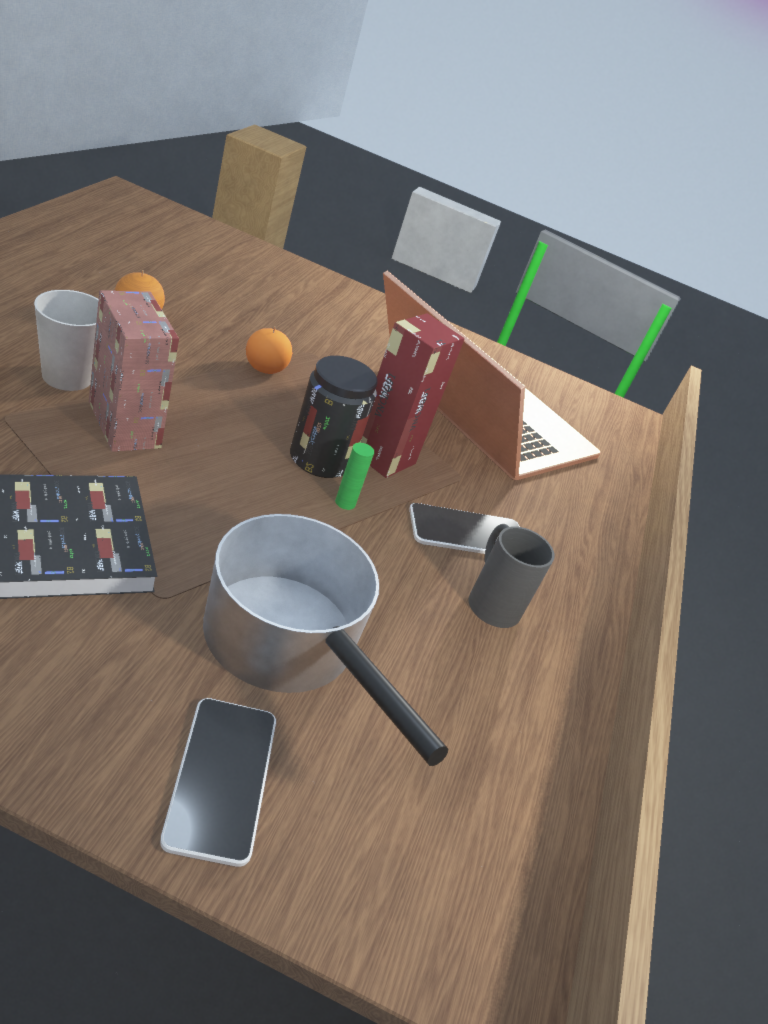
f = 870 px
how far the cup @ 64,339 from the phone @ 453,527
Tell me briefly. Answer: The actual distance between the cup @ 64,339 and the phone @ 453,527 is close to 55.6 centimetres.
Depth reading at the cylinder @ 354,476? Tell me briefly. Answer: The camera is separated from the cylinder @ 354,476 by 110.3 centimetres.
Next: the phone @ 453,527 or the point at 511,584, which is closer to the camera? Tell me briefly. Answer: Depth-wise, of the phone @ 453,527 and the point at 511,584, the nearer is the point at 511,584.
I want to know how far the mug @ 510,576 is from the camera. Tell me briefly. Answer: In this image, the depth of the mug @ 510,576 is roughly 100.3 centimetres.
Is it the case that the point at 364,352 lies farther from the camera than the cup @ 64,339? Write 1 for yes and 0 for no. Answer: 1
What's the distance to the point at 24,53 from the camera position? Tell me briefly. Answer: In camera coordinates, the point at 24,53 has a depth of 355.8 centimetres.
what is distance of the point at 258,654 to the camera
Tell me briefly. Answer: The estimated depth of the point at 258,654 from the camera is 84.9 centimetres.
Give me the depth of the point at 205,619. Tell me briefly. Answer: The range from the camera to the point at 205,619 is 90.5 centimetres.
